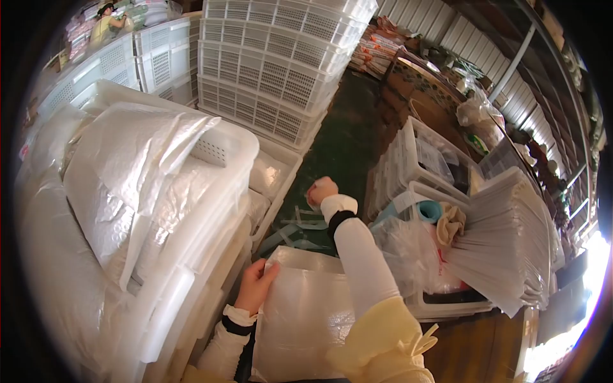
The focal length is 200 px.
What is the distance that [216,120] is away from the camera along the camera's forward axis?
170 millimetres

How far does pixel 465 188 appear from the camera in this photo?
27.71 inches

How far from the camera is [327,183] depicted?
0.467m

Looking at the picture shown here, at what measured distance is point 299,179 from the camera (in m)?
1.185

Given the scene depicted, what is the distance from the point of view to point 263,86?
2.094 ft

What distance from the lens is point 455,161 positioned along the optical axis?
73.7 centimetres

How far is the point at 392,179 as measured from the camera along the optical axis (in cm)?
81.6

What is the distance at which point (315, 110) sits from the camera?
2.220ft

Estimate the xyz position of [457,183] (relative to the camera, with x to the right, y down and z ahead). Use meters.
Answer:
(0.660, -0.054, 0.723)

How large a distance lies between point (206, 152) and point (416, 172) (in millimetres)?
668

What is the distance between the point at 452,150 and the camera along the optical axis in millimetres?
804

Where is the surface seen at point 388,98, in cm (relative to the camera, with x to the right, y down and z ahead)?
(74.7, -97.5, 169.9)

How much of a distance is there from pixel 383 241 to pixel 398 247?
1.61 inches

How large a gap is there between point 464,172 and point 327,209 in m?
0.777

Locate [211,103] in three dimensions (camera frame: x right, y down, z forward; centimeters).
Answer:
(-48.0, -43.0, 75.7)

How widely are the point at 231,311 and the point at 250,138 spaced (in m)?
0.288
